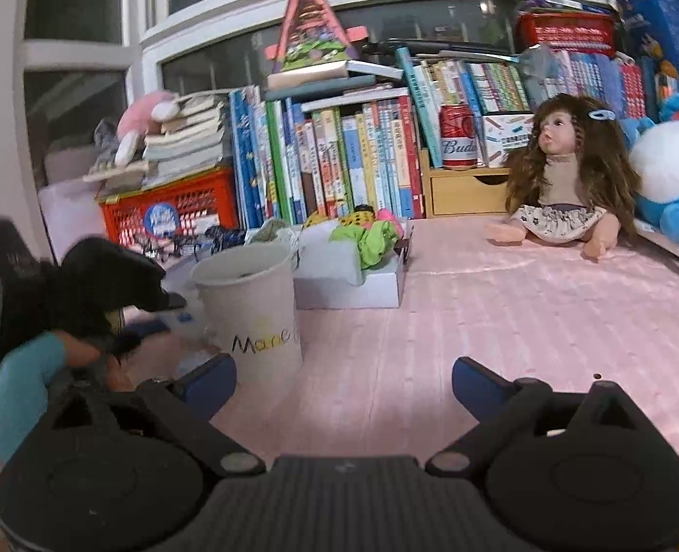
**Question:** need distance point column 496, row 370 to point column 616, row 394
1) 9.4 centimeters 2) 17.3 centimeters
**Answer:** 2

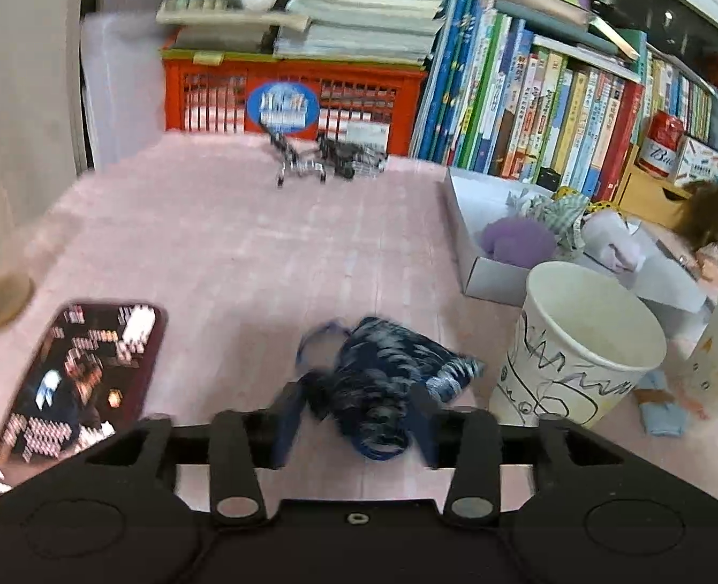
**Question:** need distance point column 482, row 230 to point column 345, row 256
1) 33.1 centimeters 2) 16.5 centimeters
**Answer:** 2

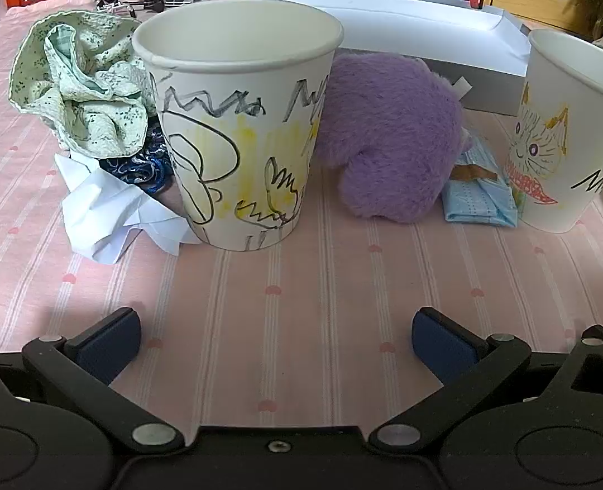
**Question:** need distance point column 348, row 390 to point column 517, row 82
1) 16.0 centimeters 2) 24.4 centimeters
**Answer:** 2

